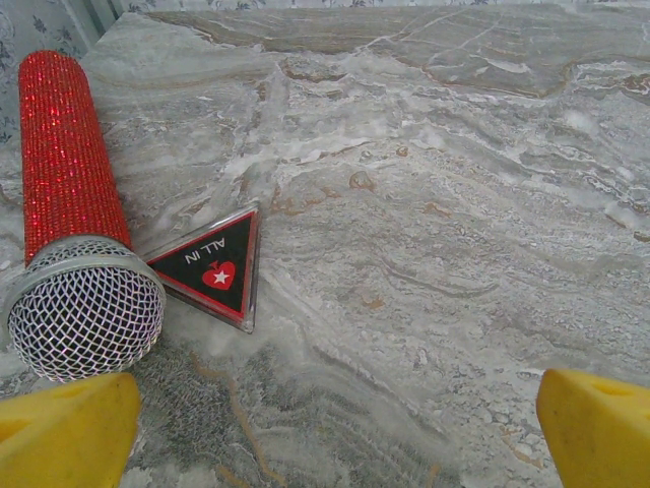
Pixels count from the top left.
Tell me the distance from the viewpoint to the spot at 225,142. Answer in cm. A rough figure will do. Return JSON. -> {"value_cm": 25}
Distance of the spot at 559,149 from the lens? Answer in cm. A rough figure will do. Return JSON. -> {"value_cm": 23}
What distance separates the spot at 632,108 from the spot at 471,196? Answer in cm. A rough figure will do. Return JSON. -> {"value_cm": 13}
